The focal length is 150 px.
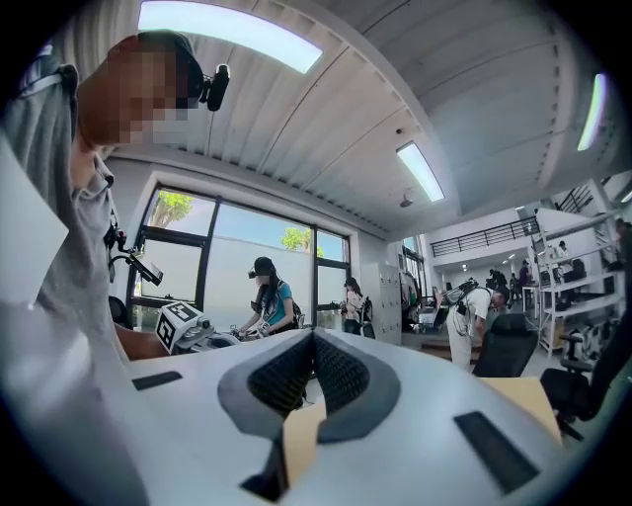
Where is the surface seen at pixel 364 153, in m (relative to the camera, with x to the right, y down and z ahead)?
(0.662, -1.297, 1.669)

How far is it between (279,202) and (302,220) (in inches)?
24.99

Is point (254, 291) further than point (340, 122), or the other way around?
point (254, 291)

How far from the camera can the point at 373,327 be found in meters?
2.32

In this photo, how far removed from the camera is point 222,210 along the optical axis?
1.89 m

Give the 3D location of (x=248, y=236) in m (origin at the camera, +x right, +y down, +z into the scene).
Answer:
(-0.949, -0.250, 2.066)

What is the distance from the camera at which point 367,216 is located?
3.36 meters

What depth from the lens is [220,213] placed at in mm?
1869

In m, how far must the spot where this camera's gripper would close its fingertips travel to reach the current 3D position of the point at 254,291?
2.09

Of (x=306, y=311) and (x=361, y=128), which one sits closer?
(x=361, y=128)

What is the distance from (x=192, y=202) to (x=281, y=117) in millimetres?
1550

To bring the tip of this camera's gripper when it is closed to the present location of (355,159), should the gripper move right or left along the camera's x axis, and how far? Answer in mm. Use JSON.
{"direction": "right", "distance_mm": 561}

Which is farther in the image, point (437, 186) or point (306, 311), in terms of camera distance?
point (306, 311)

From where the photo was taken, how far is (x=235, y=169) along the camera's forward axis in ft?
5.54

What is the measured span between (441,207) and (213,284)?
4208 millimetres

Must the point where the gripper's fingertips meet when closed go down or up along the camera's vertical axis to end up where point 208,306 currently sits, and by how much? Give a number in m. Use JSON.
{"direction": "down", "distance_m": 0.605}

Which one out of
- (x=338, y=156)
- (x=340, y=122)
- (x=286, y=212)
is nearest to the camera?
(x=340, y=122)

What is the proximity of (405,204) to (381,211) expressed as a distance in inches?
22.26

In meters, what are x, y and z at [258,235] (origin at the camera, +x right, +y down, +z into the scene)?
(-0.831, -0.272, 2.158)

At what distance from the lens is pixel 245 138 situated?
138.2cm

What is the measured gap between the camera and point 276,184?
2.03m

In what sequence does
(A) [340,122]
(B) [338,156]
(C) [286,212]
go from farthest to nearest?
(C) [286,212]
(B) [338,156]
(A) [340,122]

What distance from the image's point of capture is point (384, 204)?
2.80m

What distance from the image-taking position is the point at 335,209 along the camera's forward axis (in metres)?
2.73

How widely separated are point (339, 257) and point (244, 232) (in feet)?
6.10

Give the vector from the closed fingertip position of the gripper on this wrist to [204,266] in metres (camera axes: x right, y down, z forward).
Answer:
(-1.363, 0.104, 1.536)

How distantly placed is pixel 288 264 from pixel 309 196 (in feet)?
3.87
